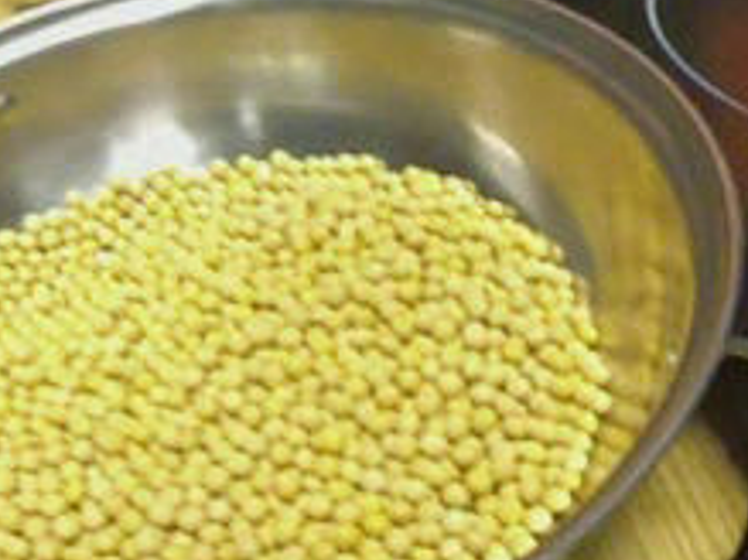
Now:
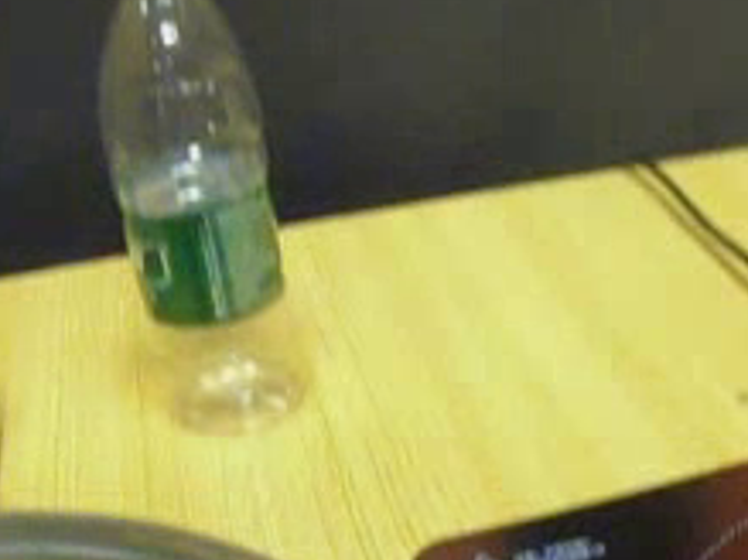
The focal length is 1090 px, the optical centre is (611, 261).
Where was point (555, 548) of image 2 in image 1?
out of view
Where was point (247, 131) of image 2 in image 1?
out of view
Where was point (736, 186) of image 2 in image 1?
out of view
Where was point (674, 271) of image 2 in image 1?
out of view
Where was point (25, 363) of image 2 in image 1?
out of view
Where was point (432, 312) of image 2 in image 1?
out of view
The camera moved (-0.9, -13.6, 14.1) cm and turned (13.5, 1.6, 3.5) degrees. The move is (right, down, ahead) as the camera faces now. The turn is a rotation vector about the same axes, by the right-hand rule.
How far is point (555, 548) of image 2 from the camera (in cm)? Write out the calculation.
Match in image 1: out of view, so can't triangulate
Depth by eye ≈ 29.8 cm
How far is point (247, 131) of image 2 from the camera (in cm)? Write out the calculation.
Match in image 1: out of view, so can't triangulate
Depth by eye ≈ 40.1 cm
